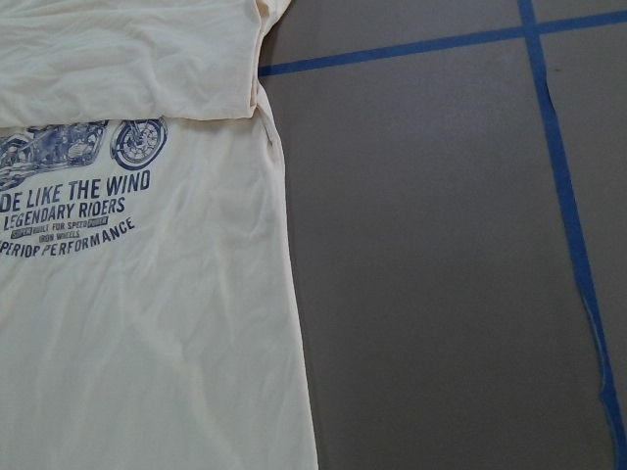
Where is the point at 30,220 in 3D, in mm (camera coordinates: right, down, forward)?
(-229, -10, 364)

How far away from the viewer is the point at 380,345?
0.945ft

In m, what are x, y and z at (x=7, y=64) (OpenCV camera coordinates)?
(-0.292, -0.161, 0.428)

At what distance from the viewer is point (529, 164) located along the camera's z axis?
0.305 m

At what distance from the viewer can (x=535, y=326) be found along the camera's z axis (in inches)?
10.78

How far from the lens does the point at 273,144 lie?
1.145 feet

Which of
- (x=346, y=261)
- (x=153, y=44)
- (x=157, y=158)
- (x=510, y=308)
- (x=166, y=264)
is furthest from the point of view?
(x=153, y=44)

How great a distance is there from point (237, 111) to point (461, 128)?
17.0 cm

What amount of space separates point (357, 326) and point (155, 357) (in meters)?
0.140

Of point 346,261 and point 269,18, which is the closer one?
point 346,261

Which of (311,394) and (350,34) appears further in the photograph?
(350,34)

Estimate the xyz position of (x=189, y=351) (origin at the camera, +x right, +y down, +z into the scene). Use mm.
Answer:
(-85, 80, 309)

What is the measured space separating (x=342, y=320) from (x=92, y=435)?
18.4 cm

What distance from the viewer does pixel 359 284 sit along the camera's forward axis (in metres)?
0.303

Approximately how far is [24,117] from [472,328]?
404 mm

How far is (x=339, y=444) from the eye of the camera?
0.275 meters

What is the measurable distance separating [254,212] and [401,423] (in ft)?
0.567

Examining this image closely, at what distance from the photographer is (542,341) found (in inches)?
10.65

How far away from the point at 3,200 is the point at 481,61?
1.306 ft

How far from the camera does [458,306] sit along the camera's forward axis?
286 millimetres

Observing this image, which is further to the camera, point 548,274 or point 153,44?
point 153,44

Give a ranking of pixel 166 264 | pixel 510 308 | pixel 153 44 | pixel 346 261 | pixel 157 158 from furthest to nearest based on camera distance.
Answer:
pixel 153 44 → pixel 157 158 → pixel 166 264 → pixel 346 261 → pixel 510 308

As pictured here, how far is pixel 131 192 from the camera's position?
35.7 centimetres
